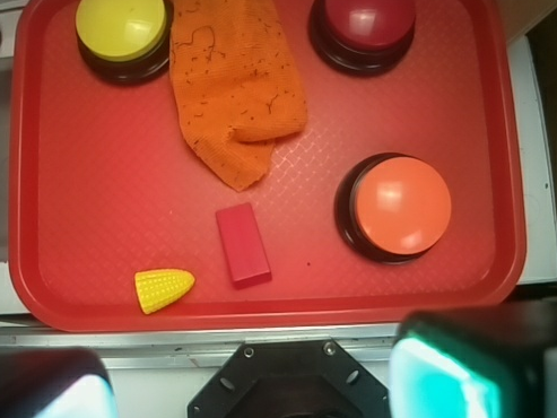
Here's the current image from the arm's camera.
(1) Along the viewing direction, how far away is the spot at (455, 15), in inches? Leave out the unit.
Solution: 13.3
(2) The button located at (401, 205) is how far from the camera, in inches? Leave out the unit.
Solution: 10.8
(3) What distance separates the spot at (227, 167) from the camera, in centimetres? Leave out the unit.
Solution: 29.7
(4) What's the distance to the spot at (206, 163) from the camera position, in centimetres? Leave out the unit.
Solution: 29.9
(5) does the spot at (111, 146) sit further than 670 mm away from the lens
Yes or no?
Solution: no
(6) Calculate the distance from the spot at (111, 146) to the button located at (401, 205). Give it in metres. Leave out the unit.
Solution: 0.236
